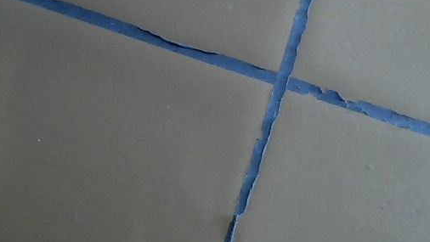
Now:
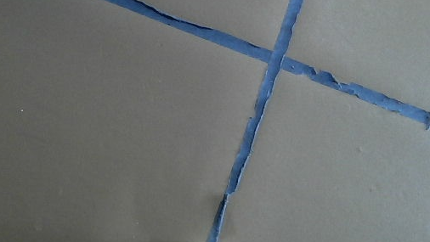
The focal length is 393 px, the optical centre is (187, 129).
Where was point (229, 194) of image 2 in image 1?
[239, 214]
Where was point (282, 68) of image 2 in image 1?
[288, 88]
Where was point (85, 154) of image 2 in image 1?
[98, 180]
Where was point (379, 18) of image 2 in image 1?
[386, 33]
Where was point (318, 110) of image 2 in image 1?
[325, 129]
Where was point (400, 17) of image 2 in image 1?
[408, 31]
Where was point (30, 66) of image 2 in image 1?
[45, 98]
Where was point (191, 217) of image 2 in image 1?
[202, 238]
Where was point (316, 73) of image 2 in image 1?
[322, 92]
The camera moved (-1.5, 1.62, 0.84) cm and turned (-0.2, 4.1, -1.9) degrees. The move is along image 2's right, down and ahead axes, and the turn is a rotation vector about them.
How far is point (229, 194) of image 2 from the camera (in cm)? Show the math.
Same point in image 1: (239, 214)
Lens distortion: small
Corrected for the turn = (239, 214) rotated by (0.2, -4.1, 1.9) degrees = (208, 213)
Disparity in x = 208 - 229 = -21 px
Pixels from centre = 208 - 187 = 21 px
Depth = (focal length * move right - pixels from centre * move ahead) / disparity = (393 * (-1.5) - 21 * 0.84) / (-21) = (-589.5 - 17.64) / (-21) = -607.14 / (-21) = 28.9 cm
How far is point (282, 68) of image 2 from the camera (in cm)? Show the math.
Same point in image 1: (288, 88)
Lens distortion: small
Corrected for the turn = (288, 88) rotated by (0.2, -4.1, 1.9) degrees = (260, 90)
Disparity in x = 260 - 282 = -22 px
Pixels from centre = 260 - 187 = 73 px
Depth = (focal length * move right - pixels from centre * move ahead) / disparity = (393 * (-1.5) - 73 * 0.84) / (-22) = (-589.5 - 61.32) / (-22) = -650.82 / (-22) = 29.6 cm
